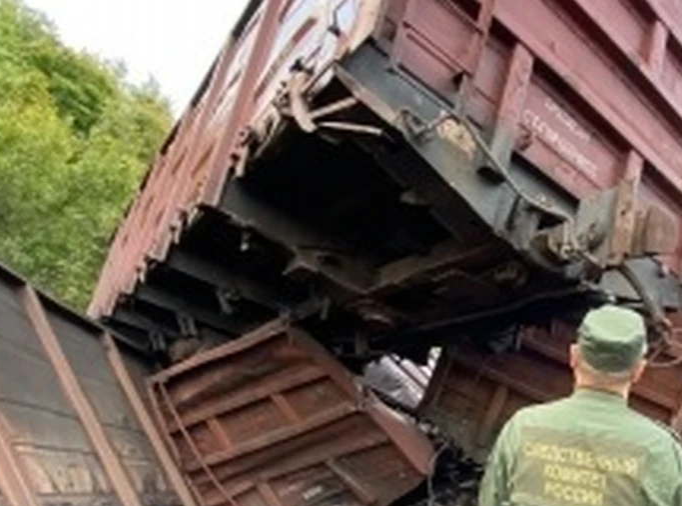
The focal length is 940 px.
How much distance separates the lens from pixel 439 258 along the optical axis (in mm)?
5094

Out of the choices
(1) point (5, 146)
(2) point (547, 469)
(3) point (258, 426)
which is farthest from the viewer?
(1) point (5, 146)

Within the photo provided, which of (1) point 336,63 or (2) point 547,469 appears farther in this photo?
(1) point 336,63

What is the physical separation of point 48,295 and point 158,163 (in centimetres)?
516

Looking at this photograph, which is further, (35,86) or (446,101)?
(35,86)

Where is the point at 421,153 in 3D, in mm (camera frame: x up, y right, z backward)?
(422, 342, -4045)

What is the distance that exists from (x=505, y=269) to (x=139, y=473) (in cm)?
270

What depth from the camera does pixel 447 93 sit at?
4395mm

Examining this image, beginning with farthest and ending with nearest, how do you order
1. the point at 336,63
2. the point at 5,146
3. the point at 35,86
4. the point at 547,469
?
1. the point at 35,86
2. the point at 5,146
3. the point at 336,63
4. the point at 547,469

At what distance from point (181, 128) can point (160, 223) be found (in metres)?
2.43

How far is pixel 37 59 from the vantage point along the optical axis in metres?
32.9

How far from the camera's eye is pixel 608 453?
2.18 m

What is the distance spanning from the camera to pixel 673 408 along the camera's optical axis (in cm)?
648

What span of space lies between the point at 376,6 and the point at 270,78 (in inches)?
63.6

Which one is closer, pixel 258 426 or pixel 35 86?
pixel 258 426

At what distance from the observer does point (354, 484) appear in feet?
21.0

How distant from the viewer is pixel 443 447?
6.88 m

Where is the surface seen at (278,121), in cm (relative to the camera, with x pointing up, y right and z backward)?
(61, -30, -441)

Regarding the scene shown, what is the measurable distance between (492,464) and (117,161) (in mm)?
16115

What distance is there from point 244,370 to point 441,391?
148cm

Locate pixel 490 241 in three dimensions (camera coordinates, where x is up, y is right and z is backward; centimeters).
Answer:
(5, 72, -459)

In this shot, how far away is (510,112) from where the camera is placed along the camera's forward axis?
15.1 ft

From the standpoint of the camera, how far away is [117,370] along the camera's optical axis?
6.79 meters
